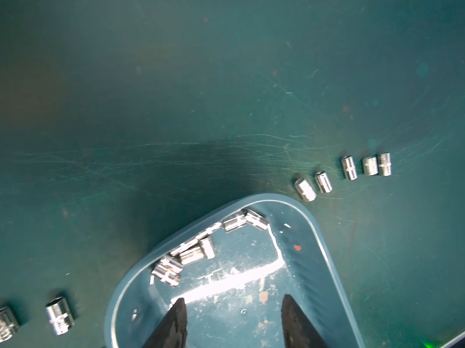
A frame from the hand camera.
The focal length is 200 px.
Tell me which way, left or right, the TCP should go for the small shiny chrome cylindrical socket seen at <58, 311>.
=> Left.
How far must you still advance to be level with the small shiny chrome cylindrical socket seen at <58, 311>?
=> 35 mm.
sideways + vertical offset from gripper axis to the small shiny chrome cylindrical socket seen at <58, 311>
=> Left by 146 mm, then down by 74 mm.
